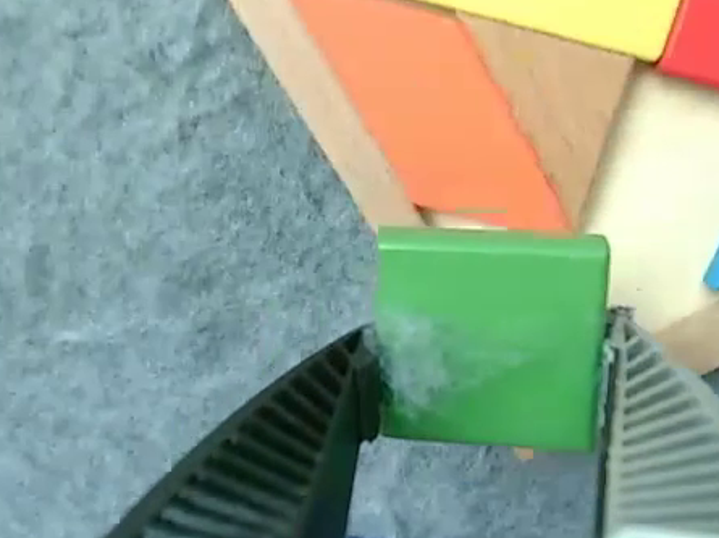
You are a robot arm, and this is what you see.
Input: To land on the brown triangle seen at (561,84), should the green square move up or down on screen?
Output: Up
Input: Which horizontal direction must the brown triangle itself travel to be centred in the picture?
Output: Left
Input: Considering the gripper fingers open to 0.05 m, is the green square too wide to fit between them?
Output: No
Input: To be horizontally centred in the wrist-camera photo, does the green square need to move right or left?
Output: Left
